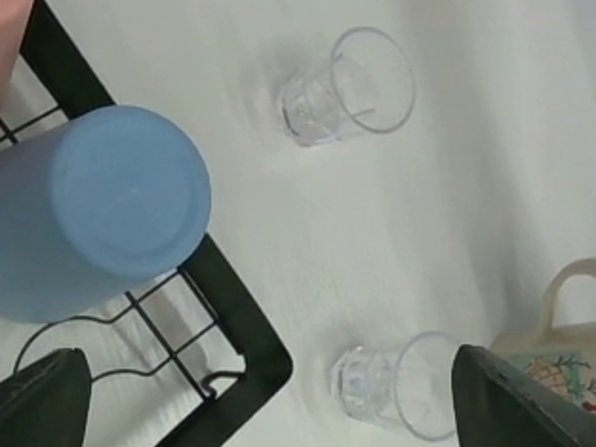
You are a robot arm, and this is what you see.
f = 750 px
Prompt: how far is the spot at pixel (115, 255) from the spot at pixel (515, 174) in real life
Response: 42.8 cm

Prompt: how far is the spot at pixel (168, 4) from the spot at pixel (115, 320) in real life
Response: 19.6 cm

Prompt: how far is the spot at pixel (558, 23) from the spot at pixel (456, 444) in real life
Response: 37.7 cm

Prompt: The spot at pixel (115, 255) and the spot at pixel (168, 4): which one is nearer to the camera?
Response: the spot at pixel (115, 255)

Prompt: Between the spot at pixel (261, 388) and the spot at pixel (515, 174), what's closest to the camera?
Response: the spot at pixel (261, 388)

